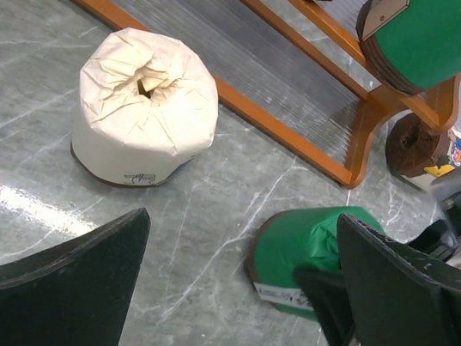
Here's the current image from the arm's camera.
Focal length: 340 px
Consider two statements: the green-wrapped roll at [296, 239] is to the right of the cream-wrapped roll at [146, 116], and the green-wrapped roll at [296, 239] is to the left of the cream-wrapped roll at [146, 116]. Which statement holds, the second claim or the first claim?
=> The first claim.
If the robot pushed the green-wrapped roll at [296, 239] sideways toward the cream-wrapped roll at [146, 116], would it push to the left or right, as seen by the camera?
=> Left.
